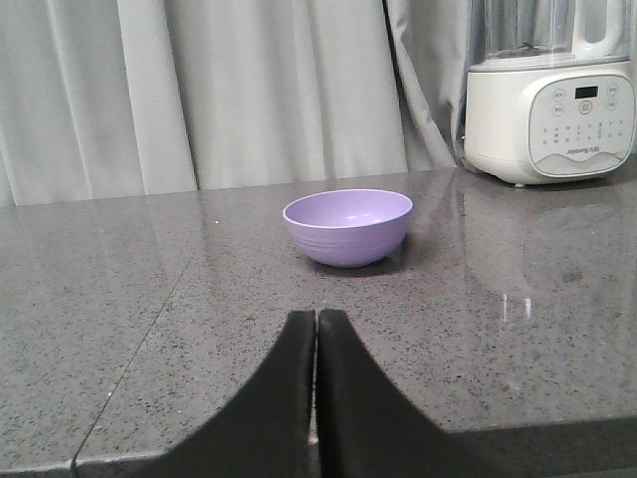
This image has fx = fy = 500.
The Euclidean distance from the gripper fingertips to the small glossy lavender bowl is 33.6 centimetres.
